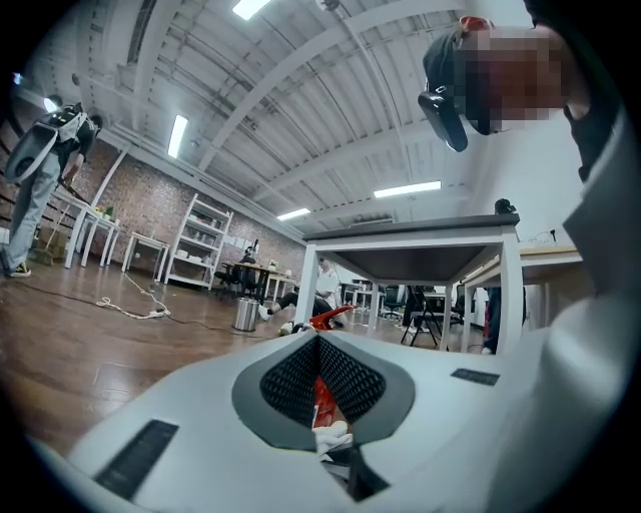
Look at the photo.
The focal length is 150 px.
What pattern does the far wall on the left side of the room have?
It has a brick pattern.

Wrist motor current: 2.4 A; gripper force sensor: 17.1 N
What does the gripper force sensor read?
17.1 N

Tell me how far it is between the surface at <362, 331> and the surface at <252, 199>. (Unit: m) No need to be exact. Return JSON.
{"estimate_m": 4.2}

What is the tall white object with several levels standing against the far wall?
It is a shelving unit.

Could you tell me how far apart the bin at <246, 315> and the table at <422, 246> really are? (Unit: m) No need to be exact. Return JSON.
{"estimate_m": 1.5}

Give the depth of the surface at <195, 287> relative to the camera. (Unit: m) No need to be exact. Return JSON.
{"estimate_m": 3.0}

delta depth the bin at <246, 315> vs the table at <422, 246>? (Unit: m) No need to be exact. Return JSON.
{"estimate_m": 0.9}

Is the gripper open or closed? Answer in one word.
Closed

